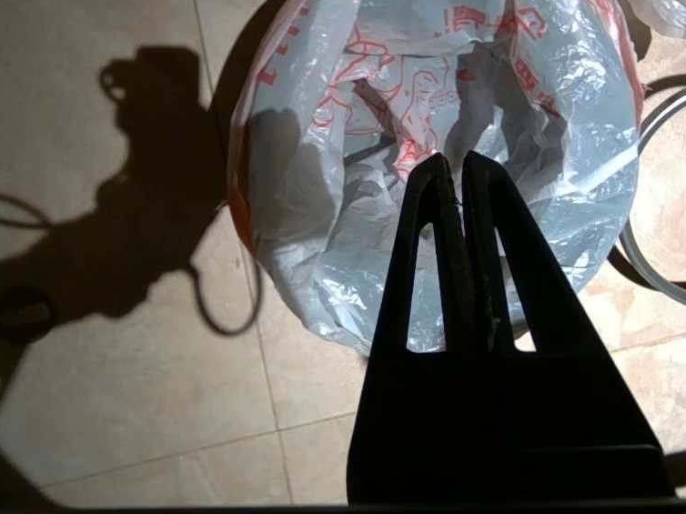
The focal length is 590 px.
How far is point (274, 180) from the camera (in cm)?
33.3
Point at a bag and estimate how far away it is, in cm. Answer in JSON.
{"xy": [446, 47], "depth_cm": 41.5}
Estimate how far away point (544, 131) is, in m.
0.398
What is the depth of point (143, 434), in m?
0.629
